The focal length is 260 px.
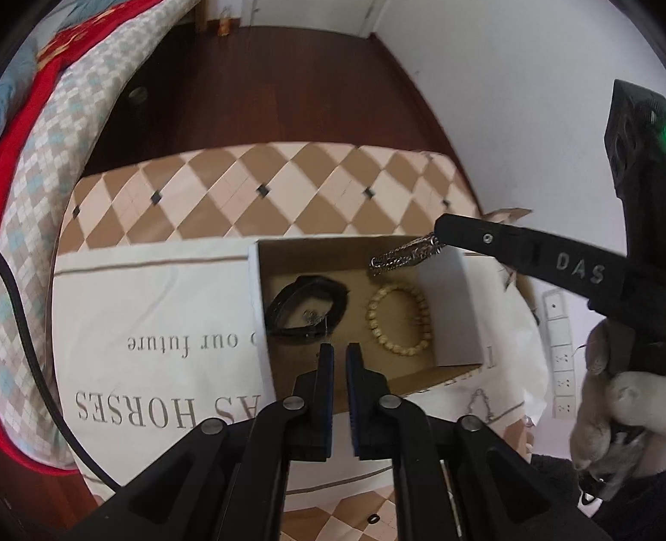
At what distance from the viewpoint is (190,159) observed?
0.254m

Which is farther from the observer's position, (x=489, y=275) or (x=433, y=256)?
(x=489, y=275)

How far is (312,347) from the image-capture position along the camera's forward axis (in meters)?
0.229

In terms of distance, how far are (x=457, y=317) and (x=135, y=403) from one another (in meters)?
0.313

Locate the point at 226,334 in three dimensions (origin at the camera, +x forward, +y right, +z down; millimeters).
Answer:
(213, -94, 55)

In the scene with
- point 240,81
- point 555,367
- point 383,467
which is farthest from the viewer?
point 240,81

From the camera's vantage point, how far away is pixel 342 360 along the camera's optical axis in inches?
8.91

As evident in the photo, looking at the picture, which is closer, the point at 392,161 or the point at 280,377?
the point at 280,377

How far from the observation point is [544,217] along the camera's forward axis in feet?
2.119

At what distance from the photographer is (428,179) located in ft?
1.123

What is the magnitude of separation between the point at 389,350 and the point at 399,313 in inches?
1.57

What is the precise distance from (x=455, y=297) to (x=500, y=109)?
3.160ft

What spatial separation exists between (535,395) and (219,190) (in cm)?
88.8

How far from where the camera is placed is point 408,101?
119.3cm

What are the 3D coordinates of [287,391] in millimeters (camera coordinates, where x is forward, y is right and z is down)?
(210, -40, 105)

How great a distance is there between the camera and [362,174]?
309 mm

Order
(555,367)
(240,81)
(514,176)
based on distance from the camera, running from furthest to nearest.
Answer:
(240,81), (514,176), (555,367)

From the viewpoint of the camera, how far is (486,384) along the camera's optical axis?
26.7cm

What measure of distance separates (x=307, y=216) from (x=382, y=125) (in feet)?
3.299

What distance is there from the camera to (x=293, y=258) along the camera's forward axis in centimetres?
20.9

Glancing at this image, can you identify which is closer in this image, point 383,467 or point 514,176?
point 383,467

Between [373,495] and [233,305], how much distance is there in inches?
9.40

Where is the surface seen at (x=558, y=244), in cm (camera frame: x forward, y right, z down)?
(7.3, 8.6, -1.1)
